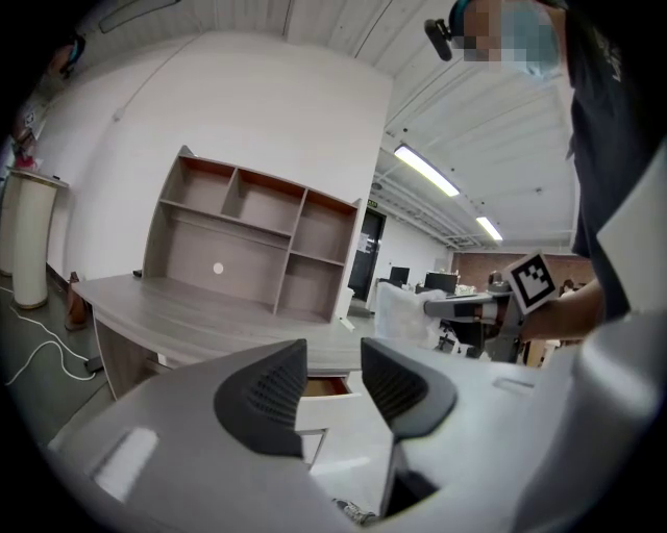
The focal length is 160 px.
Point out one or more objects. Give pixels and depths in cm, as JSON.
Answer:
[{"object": "desk drawer", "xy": [324, 398], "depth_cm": 29.3}]

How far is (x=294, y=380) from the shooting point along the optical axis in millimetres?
84

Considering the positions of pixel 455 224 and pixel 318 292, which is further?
pixel 455 224

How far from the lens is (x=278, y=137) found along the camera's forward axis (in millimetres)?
671

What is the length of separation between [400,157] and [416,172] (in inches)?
36.68

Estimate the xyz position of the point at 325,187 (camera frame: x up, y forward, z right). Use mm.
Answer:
(399, 770, -50)

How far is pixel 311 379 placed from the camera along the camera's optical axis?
43.4cm

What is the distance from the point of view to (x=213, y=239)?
0.606m

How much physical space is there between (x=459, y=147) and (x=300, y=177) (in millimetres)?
2214

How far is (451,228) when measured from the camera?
3.489 metres

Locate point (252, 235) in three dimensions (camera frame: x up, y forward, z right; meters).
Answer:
(0.129, 0.658, -0.374)

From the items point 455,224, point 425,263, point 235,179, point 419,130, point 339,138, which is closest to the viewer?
point 235,179

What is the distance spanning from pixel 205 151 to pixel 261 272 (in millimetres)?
698

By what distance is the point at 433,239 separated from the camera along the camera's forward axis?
169.38 inches

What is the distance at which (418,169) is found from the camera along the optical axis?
1.658 meters

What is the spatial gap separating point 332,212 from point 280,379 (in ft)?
2.563

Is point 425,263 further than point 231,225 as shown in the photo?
Yes

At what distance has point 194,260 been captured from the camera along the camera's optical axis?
1.904 feet
